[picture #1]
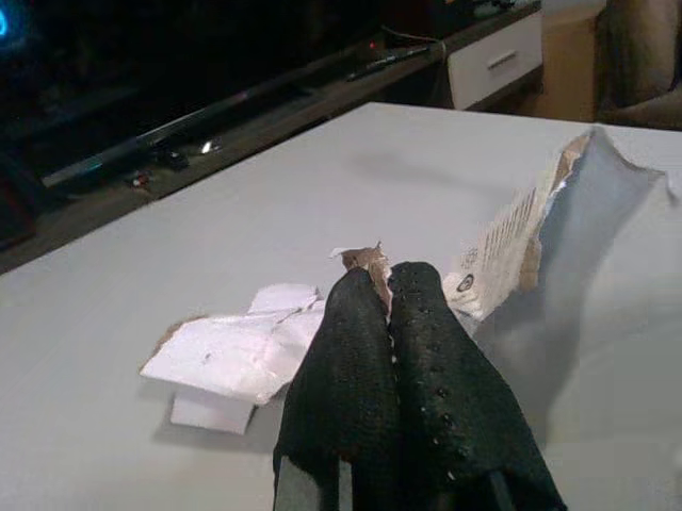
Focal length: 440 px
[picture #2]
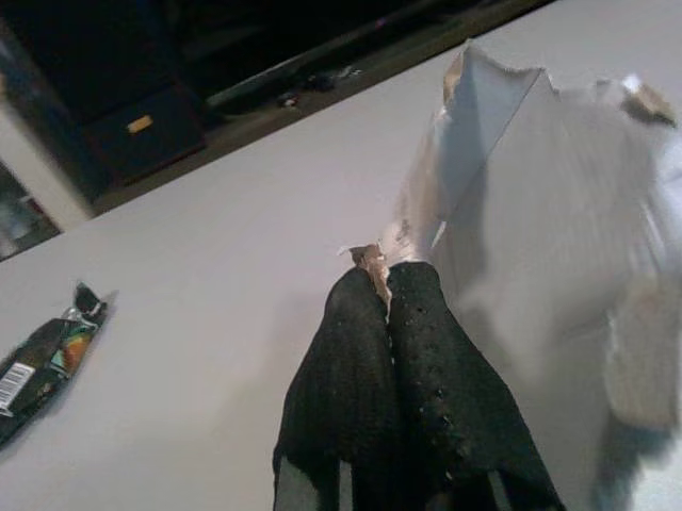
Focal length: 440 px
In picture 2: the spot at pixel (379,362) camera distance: 2.6 in
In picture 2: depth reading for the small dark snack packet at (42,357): 9.3 in
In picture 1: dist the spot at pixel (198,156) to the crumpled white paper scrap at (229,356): 32.2 in
